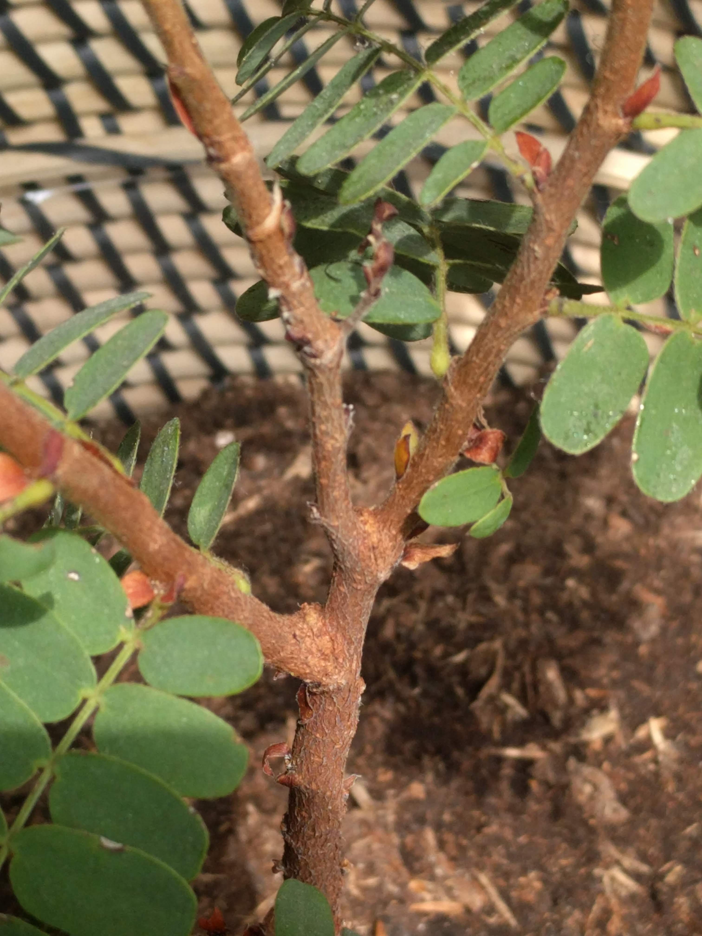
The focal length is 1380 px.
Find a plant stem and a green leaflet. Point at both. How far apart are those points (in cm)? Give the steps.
Plant stem: pixel (442, 322), depth ≈ 17.5 cm
Green leaflet: pixel (127, 809), depth ≈ 14.7 cm
Offset across the image ≈ 6.5 cm
Depth offset = 17.5 − 14.7 = 2.8 cm
Distance = √(offset across the image² + depth offset²) = √(6.5² + 2.8²) = 7.1 cm
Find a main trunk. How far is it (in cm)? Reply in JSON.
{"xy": [320, 788], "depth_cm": 18.8}
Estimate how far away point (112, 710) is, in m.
0.153
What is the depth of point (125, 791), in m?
0.147
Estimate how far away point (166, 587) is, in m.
0.155
